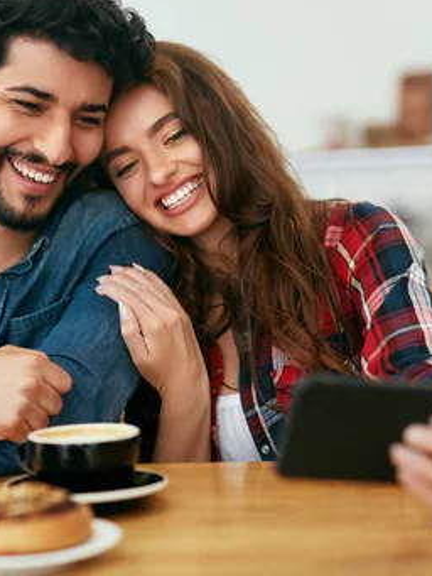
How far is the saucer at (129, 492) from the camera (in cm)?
103.1
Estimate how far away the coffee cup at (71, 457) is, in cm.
103.2
